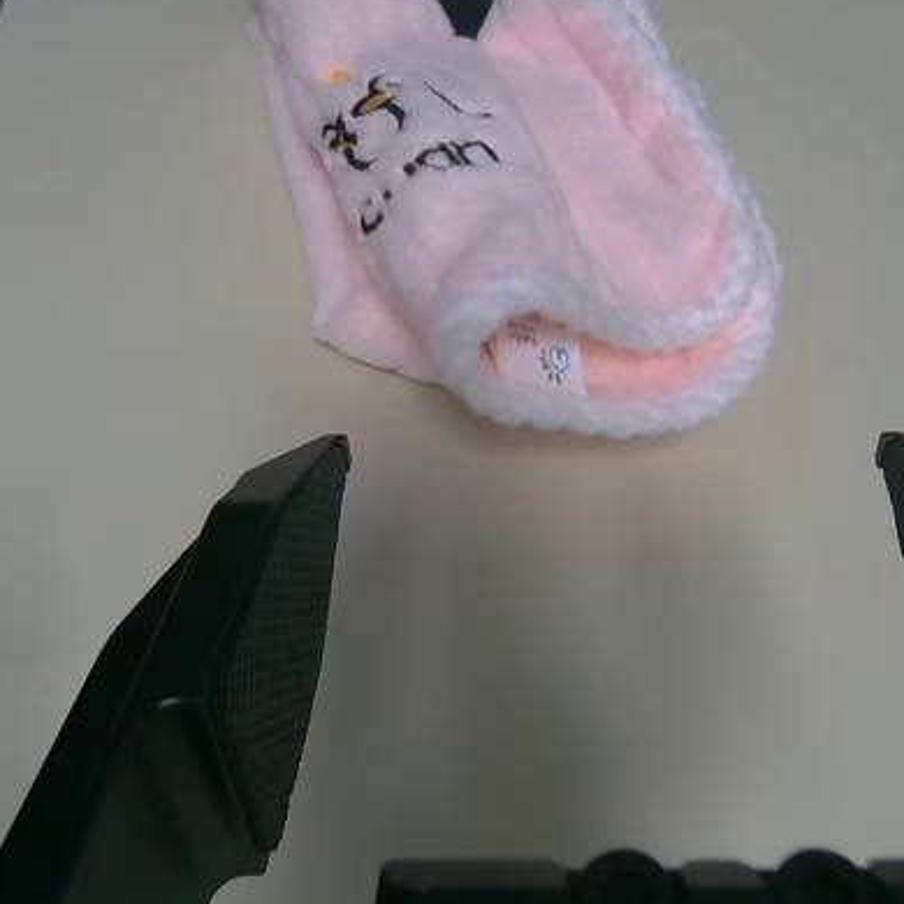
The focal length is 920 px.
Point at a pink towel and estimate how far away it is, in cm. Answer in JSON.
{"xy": [538, 237], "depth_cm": 22.2}
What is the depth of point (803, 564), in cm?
24.5
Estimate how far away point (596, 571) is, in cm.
22.9
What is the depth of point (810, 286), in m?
0.308
